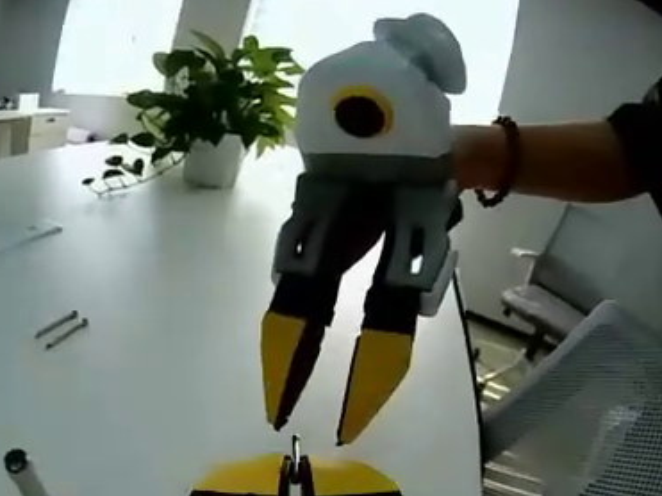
- the spot at (188, 127) z-depth: 70.6 centimeters
- the spot at (181, 41) z-depth: 254.0 centimeters
- the spot at (222, 275) z-depth: 44.6 centimeters
- the spot at (493, 8) z-depth: 193.5 centimeters
- the spot at (79, 34) z-depth: 292.4 centimeters
- the spot at (59, 152) z-depth: 90.1 centimeters
